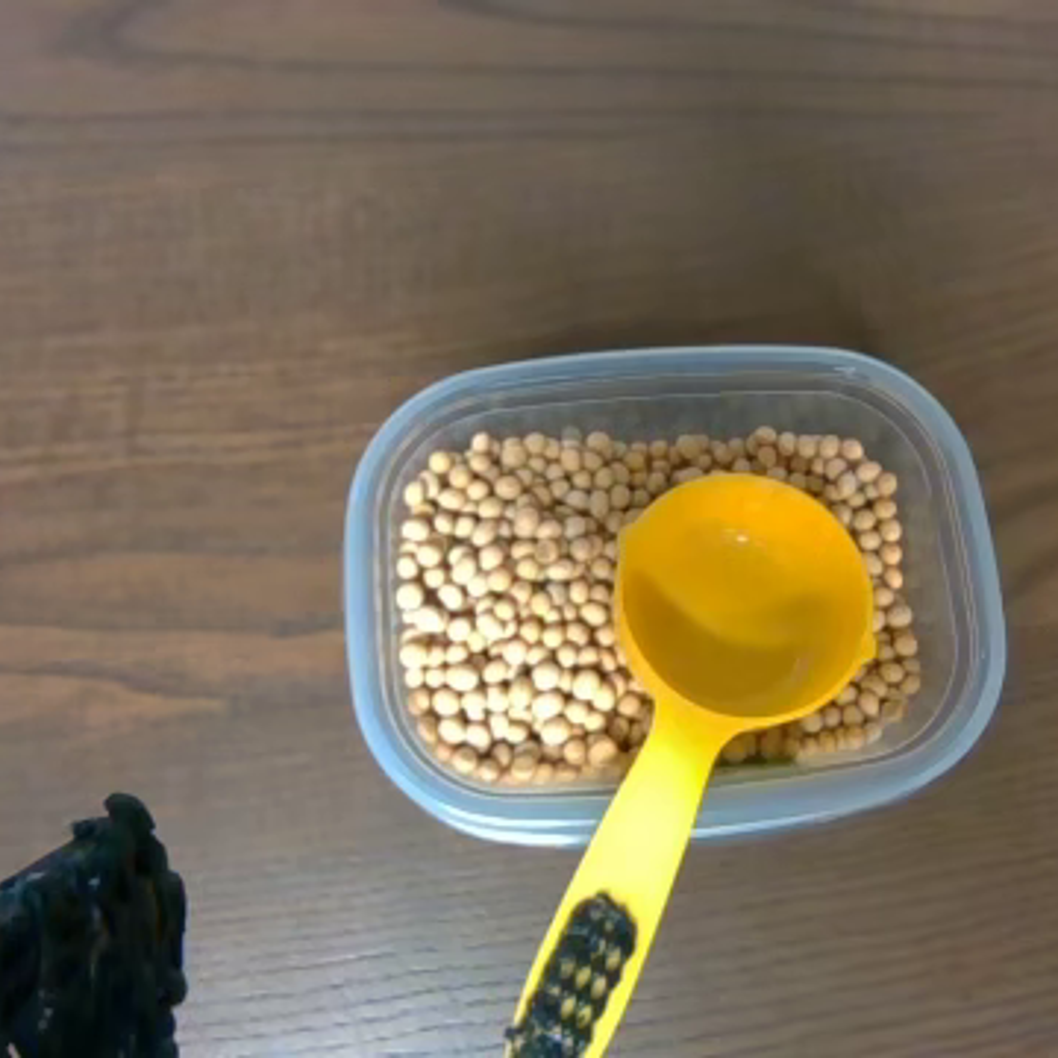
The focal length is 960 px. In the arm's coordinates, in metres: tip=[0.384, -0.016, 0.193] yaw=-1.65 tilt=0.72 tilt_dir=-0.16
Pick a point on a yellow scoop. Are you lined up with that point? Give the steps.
Yellow scoop: at (739, 586)
Spot straight below the gripper: (578, 836)
Gap right in the picture ≈ 0.041 m
Gap up in the picture ≈ 0.062 m
Picture right, in the arm's axes = (cos(yaw), sin(yaw)) = (cos(-1.65), sin(-1.65)) = (-0.079, -0.997)
Picture up, in the arm's axes = (-sin(yaw), cos(yaw)) = (0.997, -0.079)
Move = gap right × picture right + gap up × picture up = 0.041 × (-0.079, -0.997) + 0.062 × (0.997, -0.079) = (0.059, -0.046) m
New position = tip + move = (0.384, -0.016) + (0.059, -0.046) = (0.443, -0.062) m
Distance to move = √(0.059² + (-0.046)²) = 0.075 m
Lined up (within 0.02 m)? 0.075 ≥ 0.02, so no
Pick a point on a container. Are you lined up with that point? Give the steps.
Container: at (648, 395)
Spot straight below the gripper: (578, 836)
Gap right in the picture ≈ 0.017 m
Gap up in the picture ≈ 0.113 m
Picture right, in the arm's axes = (cos(yaw), sin(yaw)) = (cos(-1.65), sin(-1.65)) = (-0.079, -0.997)
Picture up, in the arm's axes = (-sin(yaw), cos(yaw)) = (0.997, -0.079)
Move = gap right × picture right + gap up × picture up = 0.017 × (-0.079, -0.997) + 0.113 × (0.997, -0.079) = (0.111, -0.026) m
New position = tip + move = (0.384, -0.016) + (0.111, -0.026) = (0.495, -0.042) m
Distance to move = √(0.111² + (-0.026)²) = 0.114 m
Lined up (within 0.02 m)? 0.114 ≥ 0.02, so no
